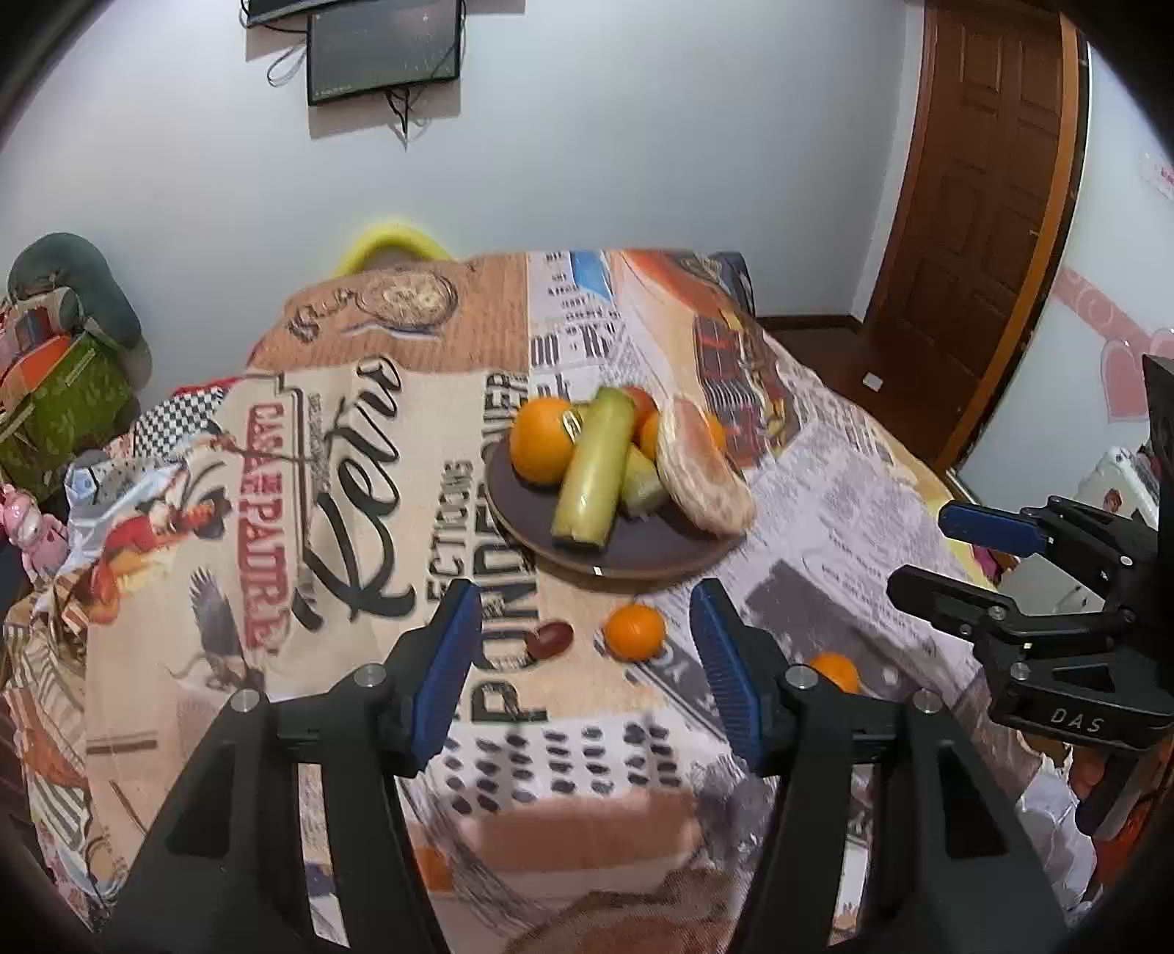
width check, the small orange at x=633, y=630 vs 70 mm: is it wider no
Which would the camera see as farther away: the dark plate at x=658, y=548 or the small orange at x=633, y=630? dark plate
From the dark plate at x=658, y=548, how far is the small orange at x=633, y=630? Use millimeters. 72
